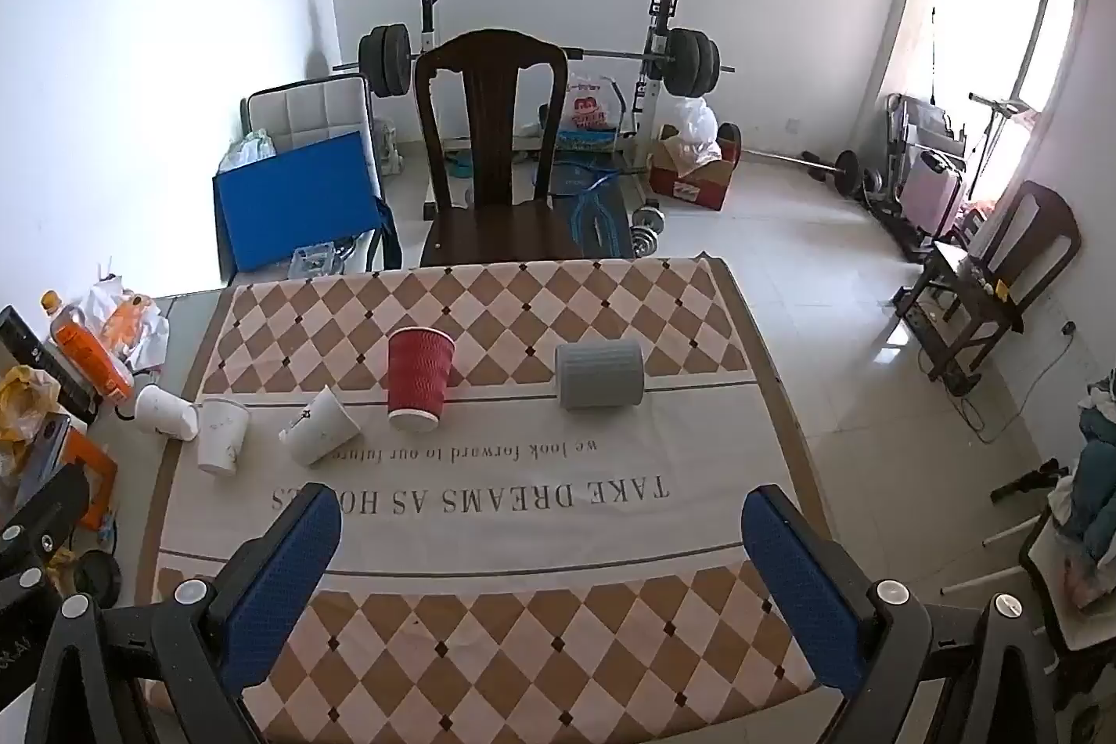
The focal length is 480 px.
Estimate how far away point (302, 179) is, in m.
1.151
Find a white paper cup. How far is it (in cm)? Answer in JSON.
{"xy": [224, 420], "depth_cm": 51.9}
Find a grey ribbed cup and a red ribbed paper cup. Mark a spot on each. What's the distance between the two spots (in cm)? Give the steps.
Grey ribbed cup: pixel (598, 373), depth ~ 57.1 cm
Red ribbed paper cup: pixel (419, 352), depth ~ 57.8 cm
Difference in the image plane ~ 21.7 cm
Depth difference = 57.8 - 57.1 = 0.7 cm
Total distance = sqrt(difference in the image plane**2 + depth difference**2) = sqrt(21.7**2 + 0.7**2) = 21.7 cm
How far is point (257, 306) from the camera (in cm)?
71.9
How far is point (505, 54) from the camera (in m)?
1.137
